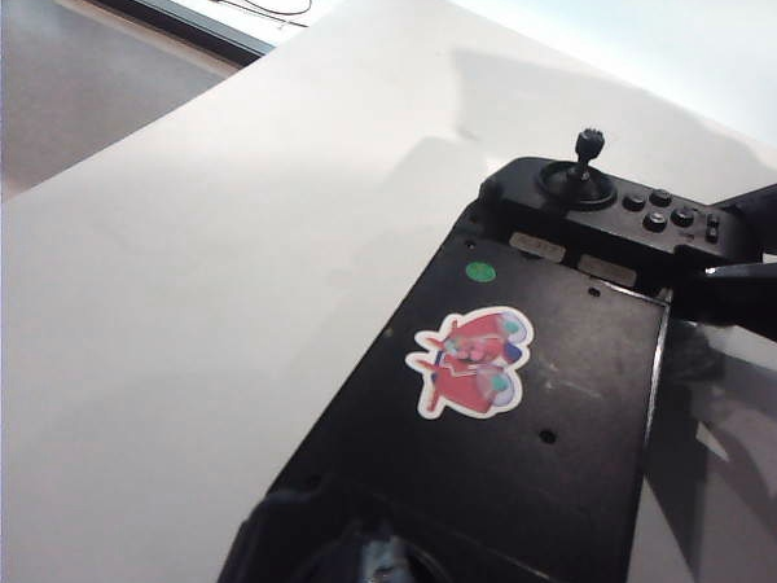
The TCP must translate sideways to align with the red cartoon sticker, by 1.0 inches right.
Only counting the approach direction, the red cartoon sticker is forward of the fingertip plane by 3.1 inches.
